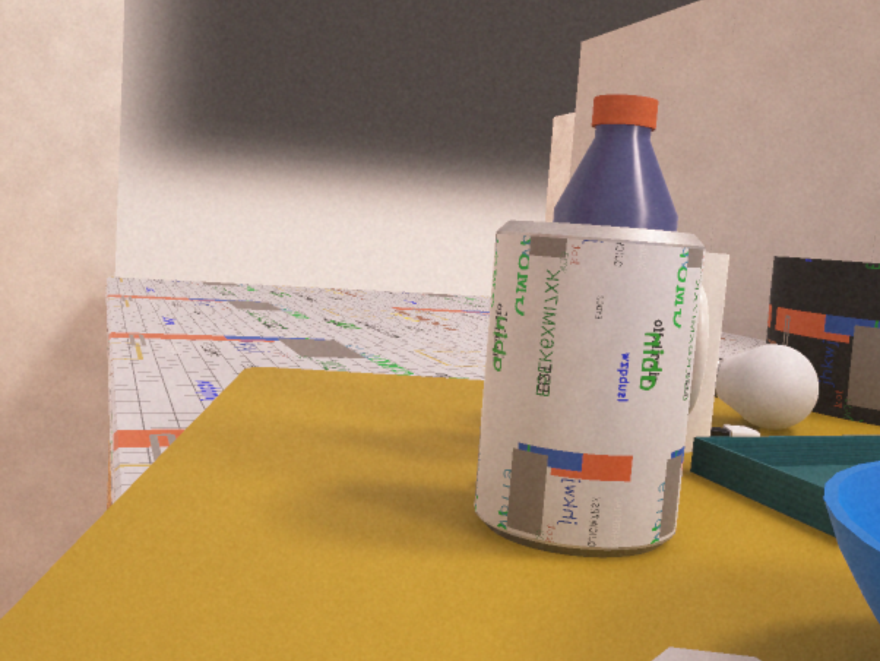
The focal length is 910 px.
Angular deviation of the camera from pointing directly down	84 deg
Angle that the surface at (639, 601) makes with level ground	0 deg
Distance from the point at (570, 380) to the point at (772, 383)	0.281 metres
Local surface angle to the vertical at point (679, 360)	0 deg
